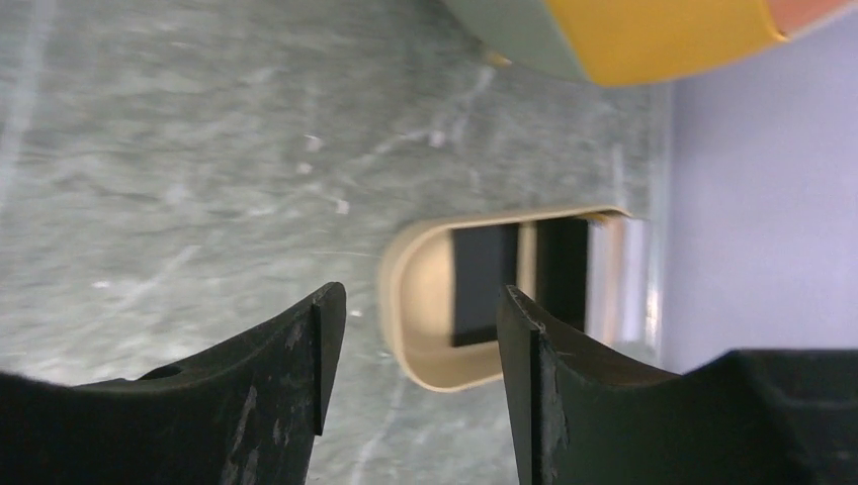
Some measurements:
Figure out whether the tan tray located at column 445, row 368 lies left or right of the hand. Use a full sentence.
To line up with the tan tray located at column 445, row 368, the gripper must shift right.
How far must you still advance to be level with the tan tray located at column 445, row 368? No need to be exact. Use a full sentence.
The fingertips would draw level with the tan tray located at column 445, row 368 after a forward move of 0.04 metres.
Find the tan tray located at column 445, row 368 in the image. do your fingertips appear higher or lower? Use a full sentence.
In the image, the fingertips appear higher than the tan tray located at column 445, row 368.
